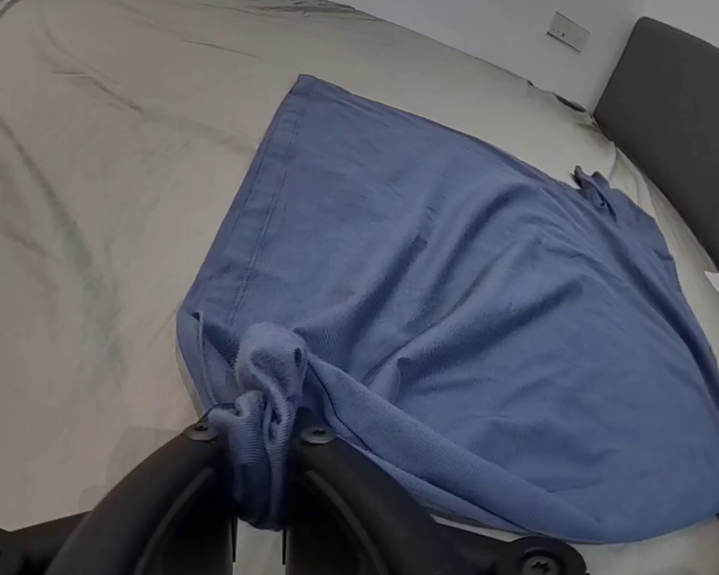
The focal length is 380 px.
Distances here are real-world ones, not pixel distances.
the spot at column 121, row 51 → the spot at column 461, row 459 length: 21 inches
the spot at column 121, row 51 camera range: 14 inches
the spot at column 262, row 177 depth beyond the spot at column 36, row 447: 6 inches
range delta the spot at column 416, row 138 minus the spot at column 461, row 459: 10 inches
